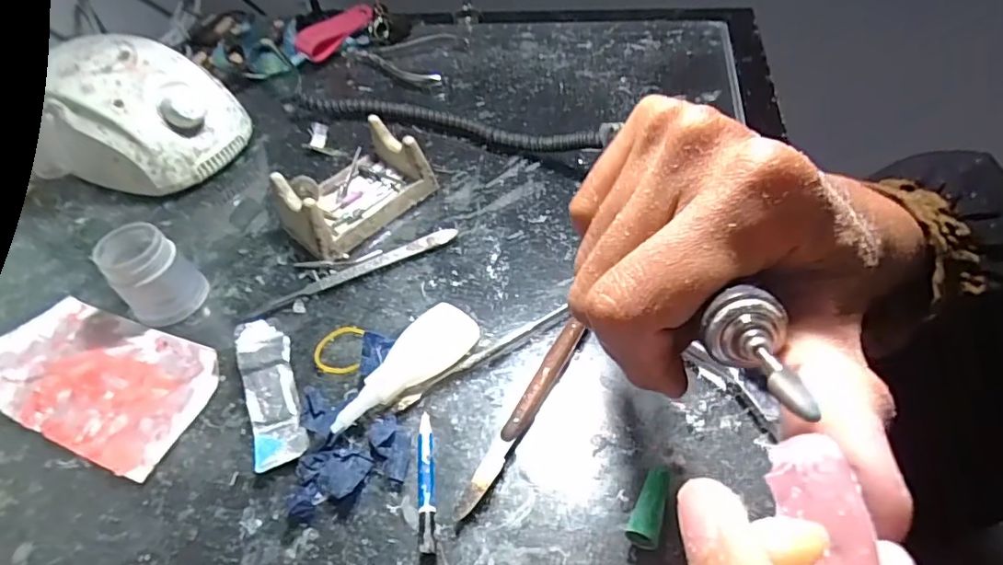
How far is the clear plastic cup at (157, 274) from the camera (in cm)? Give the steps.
Edges: (116, 228), (187, 317)
Real size: about 7.0 cm
Apparent size = sqrt((187 - 116)^2 + (317 - 228)^2) = 114 px
Focal length: about 550 px
Depth = focal length * real size / apparent size = 550 * 7.0 / 114 = 33.8 cm
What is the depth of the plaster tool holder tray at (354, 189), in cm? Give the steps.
Edges: (285, 230), (422, 150)
Real size: about 10.9 cm
Apparent size = sqrt((422 - 285)^2 + (230 - 150)^2) = 159 px
Depth = focal length * real size / apparent size = 550 * 10.9 / 159 = 37.7 cm
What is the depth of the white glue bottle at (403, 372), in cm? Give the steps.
Edges: (330, 431), (477, 322)
Real size: about 9.7 cm
Apparent size = sqrt((477 - 330)^2 + (431 - 322)^2) = 183 px
Depth = focal length * real size / apparent size = 550 * 9.7 / 183 = 29.2 cm
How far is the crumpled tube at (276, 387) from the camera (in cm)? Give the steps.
Edges: (260, 320), (283, 464)
Real size: about 7.9 cm
Apparent size = sqrt((283 - 260)^2 + (464 - 320)^2) = 146 px
Depth = focal length * real size / apparent size = 550 * 7.9 / 146 = 29.8 cm
